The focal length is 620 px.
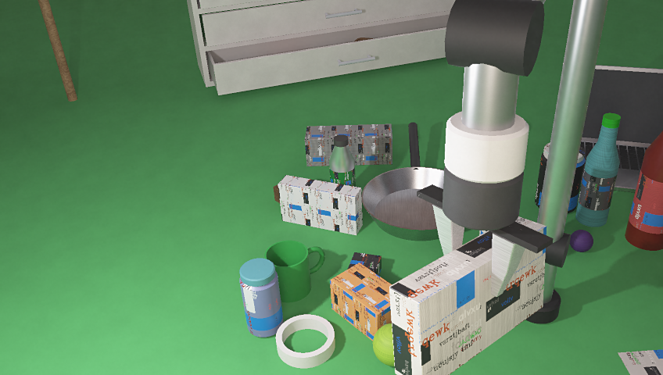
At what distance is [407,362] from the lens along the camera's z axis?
0.546 m

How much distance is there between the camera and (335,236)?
1.272 metres

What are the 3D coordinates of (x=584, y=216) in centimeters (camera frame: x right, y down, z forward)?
(50.8, 5.9, 125.1)

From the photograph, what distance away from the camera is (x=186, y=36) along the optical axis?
7.930 feet

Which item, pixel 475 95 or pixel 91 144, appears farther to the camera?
pixel 91 144

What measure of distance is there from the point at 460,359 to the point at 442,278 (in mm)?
87

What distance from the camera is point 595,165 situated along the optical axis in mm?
1186

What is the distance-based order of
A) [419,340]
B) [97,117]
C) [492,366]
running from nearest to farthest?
[419,340], [492,366], [97,117]

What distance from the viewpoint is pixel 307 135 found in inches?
58.81

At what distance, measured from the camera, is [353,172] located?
4.291 feet

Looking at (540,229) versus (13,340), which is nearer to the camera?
(540,229)

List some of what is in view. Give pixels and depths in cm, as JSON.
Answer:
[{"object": "ball", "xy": [581, 241], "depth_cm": 116.2}, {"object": "mug", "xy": [296, 274], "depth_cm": 108.4}, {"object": "box", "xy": [360, 143], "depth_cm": 147.7}, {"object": "jar", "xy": [261, 297], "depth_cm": 98.9}]

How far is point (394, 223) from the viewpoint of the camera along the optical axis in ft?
4.234

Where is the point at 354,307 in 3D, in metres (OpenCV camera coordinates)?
(0.038, 0.198, 1.026)

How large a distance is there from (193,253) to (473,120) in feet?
2.868

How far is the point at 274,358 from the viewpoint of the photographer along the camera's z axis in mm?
1004

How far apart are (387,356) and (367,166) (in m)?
0.635

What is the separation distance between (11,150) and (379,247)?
1.076 meters
